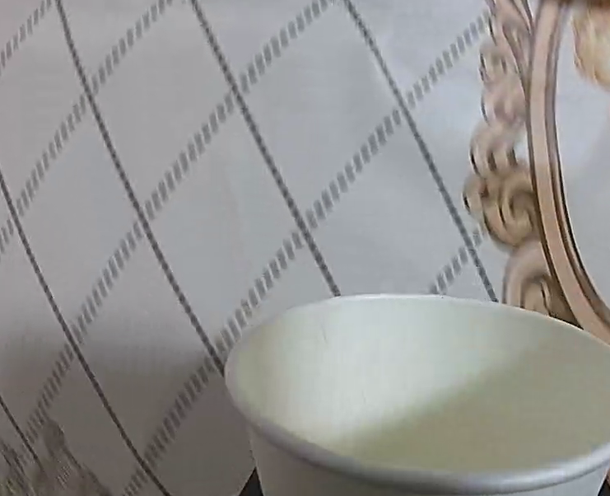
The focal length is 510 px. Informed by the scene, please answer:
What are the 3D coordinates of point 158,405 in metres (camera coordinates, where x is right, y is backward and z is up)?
(-0.071, -0.222, -0.070)

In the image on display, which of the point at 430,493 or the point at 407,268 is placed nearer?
the point at 430,493

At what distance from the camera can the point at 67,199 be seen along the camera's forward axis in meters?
0.222

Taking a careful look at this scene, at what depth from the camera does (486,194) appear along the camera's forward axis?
21.4 cm

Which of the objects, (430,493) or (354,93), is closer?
(430,493)

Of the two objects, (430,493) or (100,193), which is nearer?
(430,493)

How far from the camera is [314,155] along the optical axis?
0.216 m

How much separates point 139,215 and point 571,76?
0.211m

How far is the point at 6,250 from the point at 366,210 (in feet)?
0.590

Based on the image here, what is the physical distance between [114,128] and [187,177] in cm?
4.5

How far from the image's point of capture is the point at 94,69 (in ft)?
0.722

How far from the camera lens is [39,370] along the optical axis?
22.4 centimetres

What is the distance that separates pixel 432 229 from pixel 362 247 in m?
0.032

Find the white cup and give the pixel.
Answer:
(431,460)

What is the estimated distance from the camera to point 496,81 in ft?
0.696

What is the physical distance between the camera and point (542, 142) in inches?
8.35

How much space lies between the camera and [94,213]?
22.1 cm

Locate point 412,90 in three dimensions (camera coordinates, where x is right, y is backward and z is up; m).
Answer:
(0.045, -0.214, 0.071)
